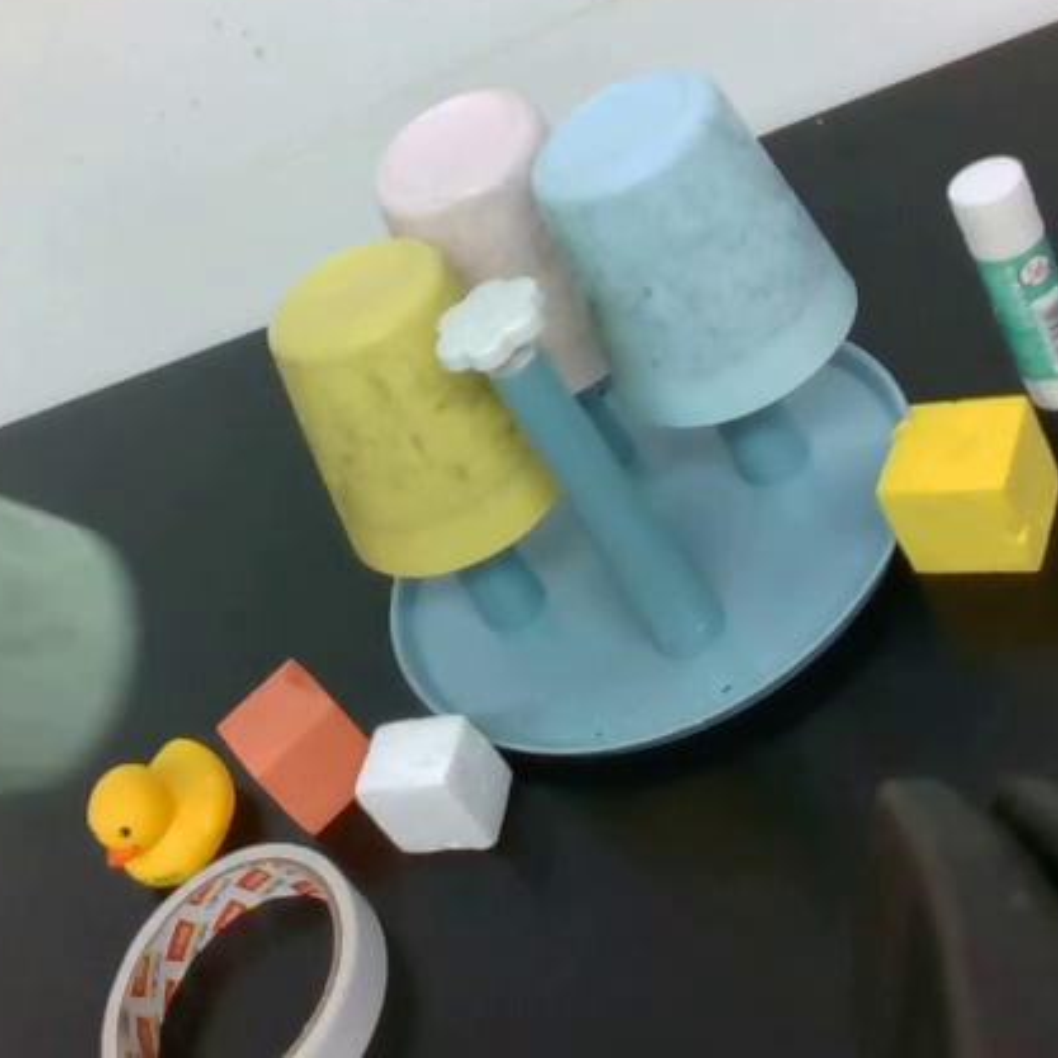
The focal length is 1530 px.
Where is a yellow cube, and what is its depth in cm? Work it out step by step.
Location: (967, 488)
Edges: (969, 402), (969, 572)
Apparent span = 572 - 402 = 170 px
True span: about 4.6 cm
Distance = focal length * true span / apparent span = 1530 * 4.6 / 170 = 41.4 cm
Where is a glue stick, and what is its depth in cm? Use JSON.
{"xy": [990, 196], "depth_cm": 40.3}
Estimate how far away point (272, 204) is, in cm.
69.6
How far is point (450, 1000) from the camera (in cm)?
40.9
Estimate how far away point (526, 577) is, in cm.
47.5
